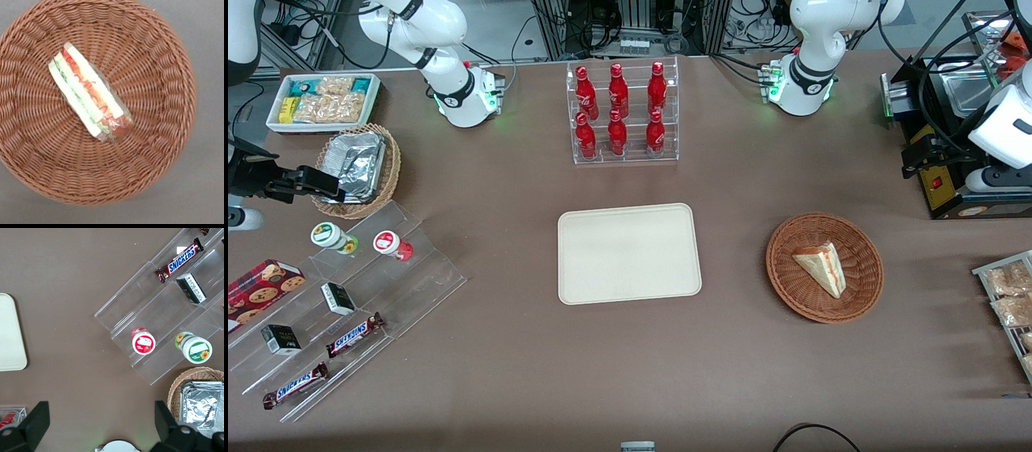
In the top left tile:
| the reddish-brown wicker basket at pixel [13, 131] depth (from camera) | 575 millimetres. |
| the surface at [221, 183] depth (from camera) | 626 millimetres. |
| the sandwich at pixel [91, 94] depth (from camera) | 497 millimetres. |
| the surface at [207, 158] depth (from camera) | 620 millimetres. |
| the surface at [95, 103] depth (from camera) | 488 millimetres. |
